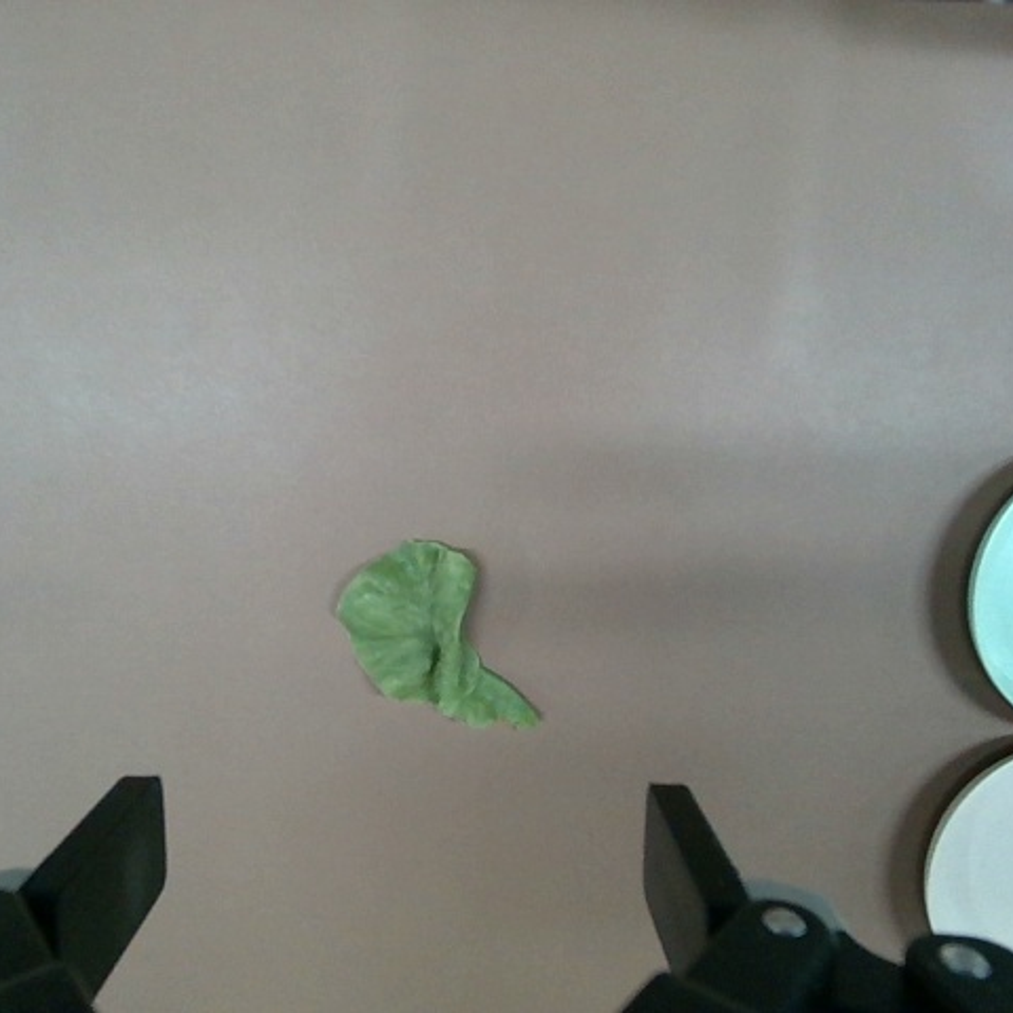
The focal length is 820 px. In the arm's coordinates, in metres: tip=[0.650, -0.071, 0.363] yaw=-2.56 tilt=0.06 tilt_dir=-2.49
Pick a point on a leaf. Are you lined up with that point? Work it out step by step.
Leaf: pixel (402, 610)
Going straight down, the gripper lands at: (410, 566)
Offset right in the picture: about -0.006 m
Offset up in the picture: about -0.028 m
Picture right, in the arm's axes = (cos(yaw), sin(yaw)) = (cos(-2.56), sin(-2.56)) = (-0.836, -0.549)
Picture up, in the arm's axes = (-sin(yaw), cos(yaw)) = (0.549, -0.836)
Move = offset right * picture right + offset up * picture up = -0.006 * (-0.836, -0.549) + (-0.028) * (0.549, -0.836) = (-0.010, 0.027) m
Goal = tip + move = (0.650, -0.071) + (-0.010, 0.027) = (0.640, -0.044) m
Distance to move = sqrt((-0.010)^2 + 0.027^2) = 0.029 m
Lined up (within 0.02 m)? 0.029 >= 0.02, so no
